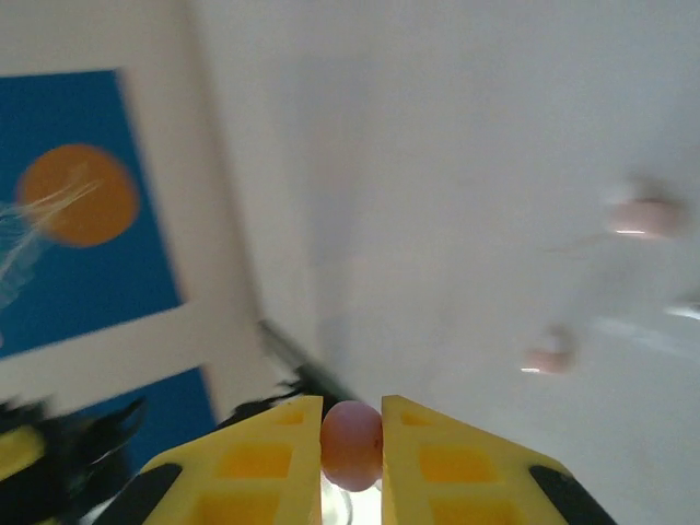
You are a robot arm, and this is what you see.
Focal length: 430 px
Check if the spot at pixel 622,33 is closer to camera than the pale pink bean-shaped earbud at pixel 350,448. Nope
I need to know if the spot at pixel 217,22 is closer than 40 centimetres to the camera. Nope
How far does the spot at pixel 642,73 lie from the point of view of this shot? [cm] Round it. 16 centimetres
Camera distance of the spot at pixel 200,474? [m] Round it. 0.06 metres
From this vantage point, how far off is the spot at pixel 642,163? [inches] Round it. 7 inches
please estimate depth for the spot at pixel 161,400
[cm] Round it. 80 centimetres
